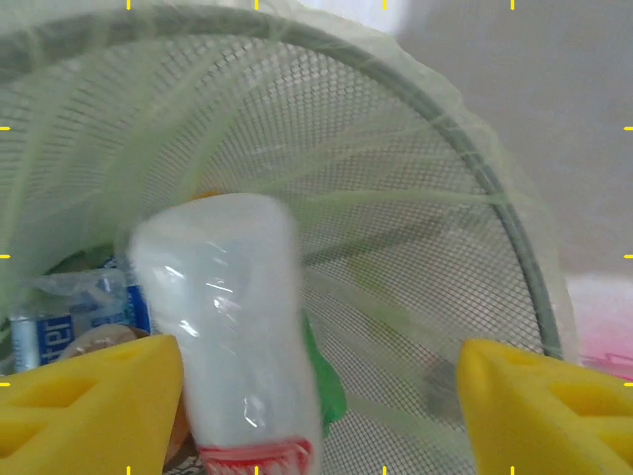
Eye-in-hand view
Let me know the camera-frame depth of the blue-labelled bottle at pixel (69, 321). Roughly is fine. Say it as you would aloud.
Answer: Twenty centimetres
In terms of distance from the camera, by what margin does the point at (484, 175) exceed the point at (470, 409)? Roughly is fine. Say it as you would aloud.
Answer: Nine centimetres
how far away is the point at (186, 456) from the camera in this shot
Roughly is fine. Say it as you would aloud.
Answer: Eighteen centimetres
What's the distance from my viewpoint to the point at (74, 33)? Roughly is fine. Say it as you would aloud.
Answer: Eight centimetres
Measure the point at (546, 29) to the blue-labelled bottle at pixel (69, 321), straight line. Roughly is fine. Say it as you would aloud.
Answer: Thirty-five centimetres
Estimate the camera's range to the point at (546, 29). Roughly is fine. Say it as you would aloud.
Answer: Twenty-six centimetres
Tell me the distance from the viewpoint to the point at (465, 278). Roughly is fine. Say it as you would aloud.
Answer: Twenty-one centimetres
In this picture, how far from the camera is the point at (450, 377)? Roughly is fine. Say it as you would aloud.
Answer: Twenty-two centimetres
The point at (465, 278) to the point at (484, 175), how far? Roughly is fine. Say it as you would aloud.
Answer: Six centimetres
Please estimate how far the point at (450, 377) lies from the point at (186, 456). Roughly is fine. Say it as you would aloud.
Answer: Fifteen centimetres
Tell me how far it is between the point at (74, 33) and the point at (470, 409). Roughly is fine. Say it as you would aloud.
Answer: Twelve centimetres
